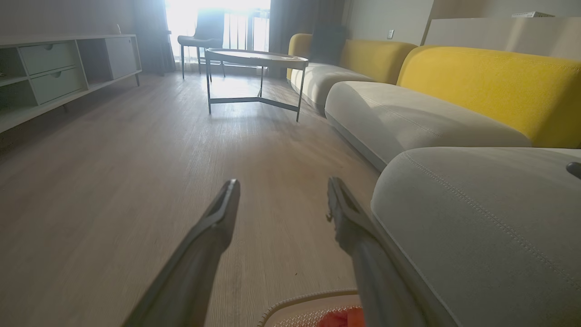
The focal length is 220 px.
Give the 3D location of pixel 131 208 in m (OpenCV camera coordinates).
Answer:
(-0.573, 0.196, 0.800)

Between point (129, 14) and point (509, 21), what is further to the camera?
point (129, 14)

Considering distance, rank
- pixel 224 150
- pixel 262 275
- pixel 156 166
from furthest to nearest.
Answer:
1. pixel 224 150
2. pixel 156 166
3. pixel 262 275

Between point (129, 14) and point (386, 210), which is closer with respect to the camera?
point (386, 210)

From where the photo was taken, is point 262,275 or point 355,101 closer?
point 262,275

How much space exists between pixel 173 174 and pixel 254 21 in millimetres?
3112

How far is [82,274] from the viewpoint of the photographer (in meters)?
0.567

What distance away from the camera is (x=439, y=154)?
60.4cm

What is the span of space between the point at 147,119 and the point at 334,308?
1639mm

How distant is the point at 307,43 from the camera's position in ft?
9.138

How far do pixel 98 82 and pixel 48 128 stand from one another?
1.658 ft

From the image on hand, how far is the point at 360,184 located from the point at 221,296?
2.496 feet

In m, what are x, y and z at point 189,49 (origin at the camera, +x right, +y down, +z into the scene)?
(-1.390, -1.482, 3.084)

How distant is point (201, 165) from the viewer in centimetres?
108.7

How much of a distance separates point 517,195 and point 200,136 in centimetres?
139.5

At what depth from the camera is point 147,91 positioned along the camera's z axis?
212.9 cm

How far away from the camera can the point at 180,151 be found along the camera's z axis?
1.189 m

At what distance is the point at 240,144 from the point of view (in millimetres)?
1329

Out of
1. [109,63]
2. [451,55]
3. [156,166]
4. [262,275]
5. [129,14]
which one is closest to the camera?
[262,275]

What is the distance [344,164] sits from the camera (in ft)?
4.014

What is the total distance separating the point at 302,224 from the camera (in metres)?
0.805

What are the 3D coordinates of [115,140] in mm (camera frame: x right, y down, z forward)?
(-972, -80, 1231)

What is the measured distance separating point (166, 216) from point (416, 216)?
2.604 ft
